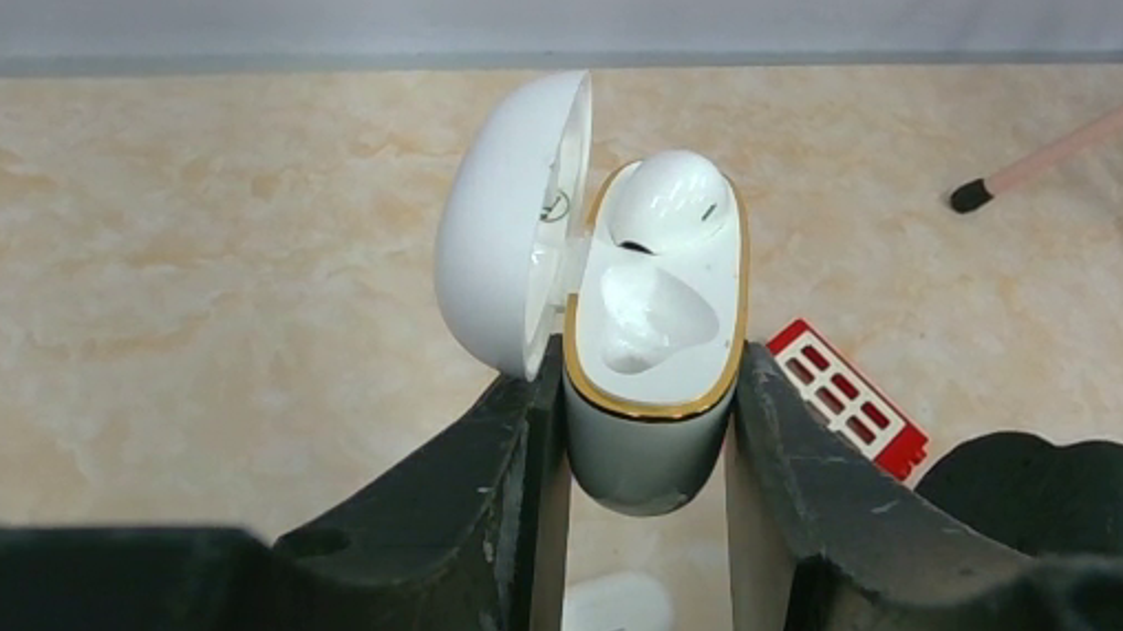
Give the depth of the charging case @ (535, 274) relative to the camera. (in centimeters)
Roughly 11.1 cm.
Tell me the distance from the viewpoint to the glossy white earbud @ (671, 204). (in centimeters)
Roughly 13.1 cm.
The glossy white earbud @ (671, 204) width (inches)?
Roughly 0.7 in.
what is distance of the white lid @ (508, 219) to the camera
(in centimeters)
Roughly 10.9 cm.
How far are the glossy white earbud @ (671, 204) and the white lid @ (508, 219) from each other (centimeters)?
Roughly 2.9 cm.
